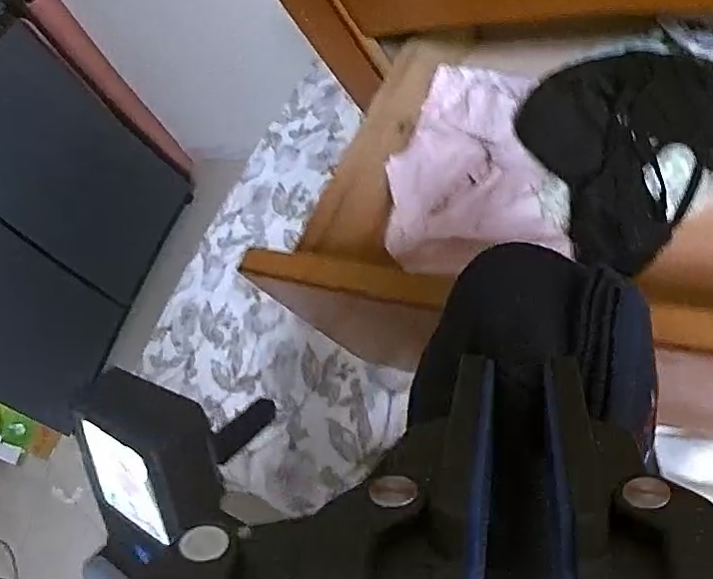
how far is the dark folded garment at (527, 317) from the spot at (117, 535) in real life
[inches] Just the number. 7.8
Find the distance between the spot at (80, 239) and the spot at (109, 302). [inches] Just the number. 7.7
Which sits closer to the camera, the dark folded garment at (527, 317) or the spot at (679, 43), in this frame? dark folded garment at (527, 317)
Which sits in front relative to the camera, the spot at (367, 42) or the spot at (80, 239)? spot at (367, 42)
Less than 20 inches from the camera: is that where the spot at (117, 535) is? yes
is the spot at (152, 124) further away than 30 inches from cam yes
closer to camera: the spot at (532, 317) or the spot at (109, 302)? spot at (532, 317)
